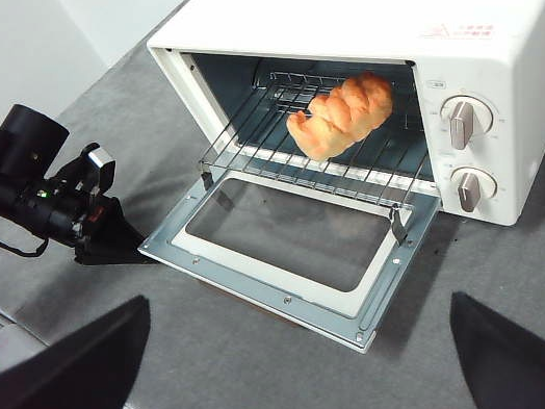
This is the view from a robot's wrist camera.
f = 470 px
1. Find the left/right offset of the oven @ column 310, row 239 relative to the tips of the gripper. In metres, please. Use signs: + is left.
-0.012
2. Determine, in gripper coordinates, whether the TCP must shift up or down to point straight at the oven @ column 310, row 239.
down
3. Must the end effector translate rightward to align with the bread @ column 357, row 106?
Yes
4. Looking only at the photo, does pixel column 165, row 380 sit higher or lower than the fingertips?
Lower
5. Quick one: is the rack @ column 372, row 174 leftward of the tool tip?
No
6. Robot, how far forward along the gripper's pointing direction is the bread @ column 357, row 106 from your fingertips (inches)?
13.3
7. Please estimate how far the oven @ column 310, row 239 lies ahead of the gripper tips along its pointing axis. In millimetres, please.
354
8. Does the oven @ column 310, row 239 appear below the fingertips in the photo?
No
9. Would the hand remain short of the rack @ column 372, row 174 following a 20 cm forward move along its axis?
Yes
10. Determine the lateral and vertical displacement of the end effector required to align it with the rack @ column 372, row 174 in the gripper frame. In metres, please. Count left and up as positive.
(-0.074, -0.079)
